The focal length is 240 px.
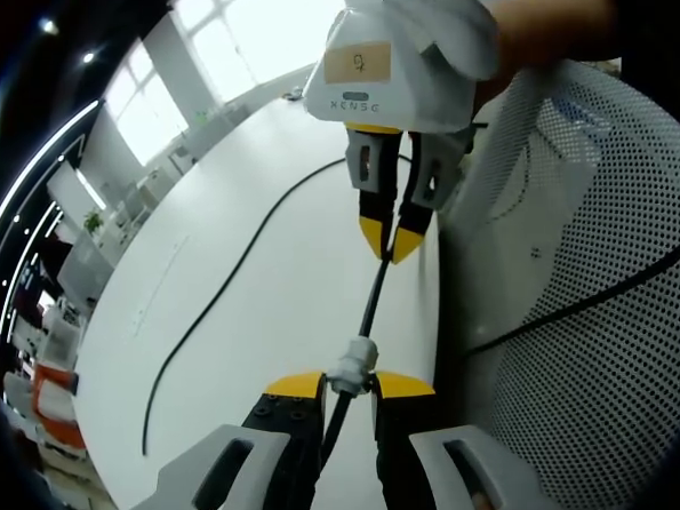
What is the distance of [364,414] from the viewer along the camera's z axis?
0.594 feet

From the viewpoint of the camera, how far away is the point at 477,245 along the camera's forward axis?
218mm

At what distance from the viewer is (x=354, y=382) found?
4.04 inches

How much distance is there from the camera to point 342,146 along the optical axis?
0.53 metres

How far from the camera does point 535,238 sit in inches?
5.19

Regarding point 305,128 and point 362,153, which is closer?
point 362,153

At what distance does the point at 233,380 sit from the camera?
0.24 m

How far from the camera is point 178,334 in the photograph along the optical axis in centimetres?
32.1

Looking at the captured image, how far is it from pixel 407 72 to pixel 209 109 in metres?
2.85

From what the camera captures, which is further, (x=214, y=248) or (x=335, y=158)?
(x=335, y=158)

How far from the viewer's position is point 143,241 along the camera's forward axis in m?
0.69

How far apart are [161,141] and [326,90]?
12.268 feet

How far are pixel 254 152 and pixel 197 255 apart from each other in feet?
1.52

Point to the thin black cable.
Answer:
(374, 302)

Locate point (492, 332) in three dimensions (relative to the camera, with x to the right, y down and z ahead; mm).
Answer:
(127, 64, 167)

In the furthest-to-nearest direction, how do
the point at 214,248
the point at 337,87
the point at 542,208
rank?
the point at 214,248 > the point at 542,208 > the point at 337,87

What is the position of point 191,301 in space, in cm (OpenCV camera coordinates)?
(-26.0, 7.8, 36.0)

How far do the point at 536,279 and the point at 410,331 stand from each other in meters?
0.13
